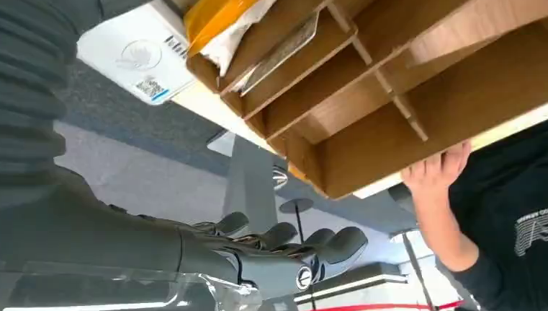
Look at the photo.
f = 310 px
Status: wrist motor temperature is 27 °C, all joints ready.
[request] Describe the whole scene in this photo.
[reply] The view looks upside down, with a dark grey robotic hand and arm on the left and a brown wooden shelf with compartments at the top. A person in dark clothing rests a hand on the shelf's edge at the right. A white box and an orange and white package are near the top left, with a grey floor behind.
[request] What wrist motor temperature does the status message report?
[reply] 27 °C
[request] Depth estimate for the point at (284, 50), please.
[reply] About 184mm
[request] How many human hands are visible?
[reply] One
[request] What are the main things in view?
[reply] Robotic hand, wooden shelf, white box, orange and white package, person's arm
